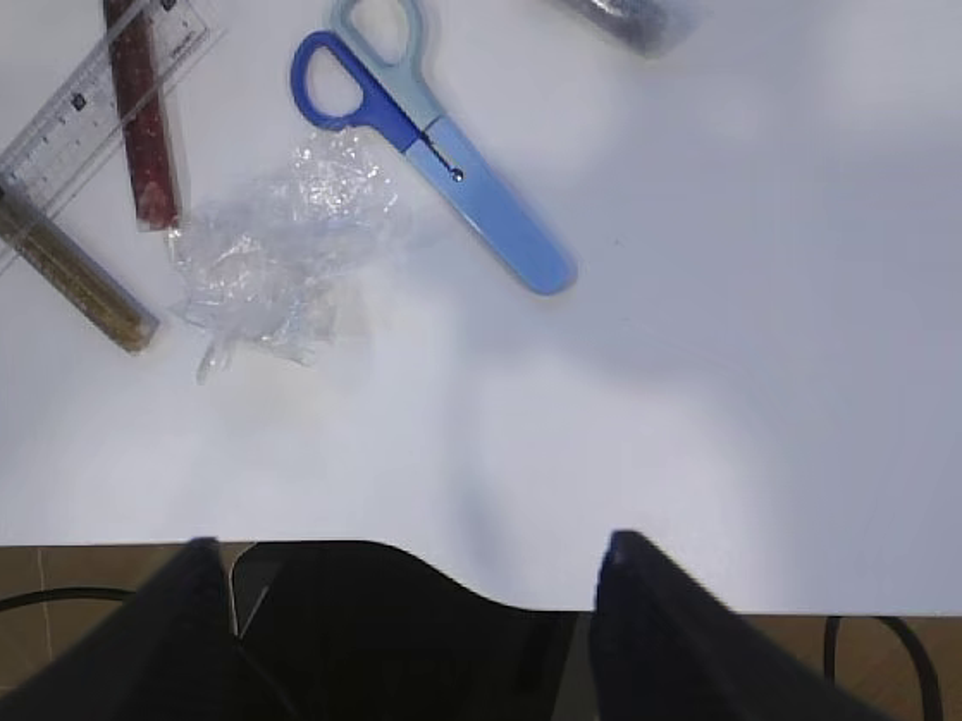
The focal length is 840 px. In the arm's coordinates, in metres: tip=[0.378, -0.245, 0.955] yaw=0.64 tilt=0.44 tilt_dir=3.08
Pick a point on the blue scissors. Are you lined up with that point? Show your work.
Blue scissors: pixel (401, 107)
Going straight down, the gripper lands at: (568, 384)
Gap right in the image ≈ -0.058 m
Gap up in the image ≈ 0.090 m
Image right, in the arm's axes = (cos(yaw), sin(yaw)) = (cos(0.64), sin(0.64)) = (0.802, 0.597)
Image up, in the arm's axes = (-sin(yaw), cos(yaw)) = (-0.597, 0.802)
Move = gap right × image right + gap up × image up = -0.058 × (0.802, 0.597) + 0.090 × (-0.597, 0.802) = (-0.100, 0.038) m
New position = tip + move = (0.378, -0.245) + (-0.100, 0.038) = (0.278, -0.207) m
Length of the move = √((-0.100)² + 0.038²) = 0.107 m
Lined up (within 0.02 m)? 0.107 ≥ 0.02, so no
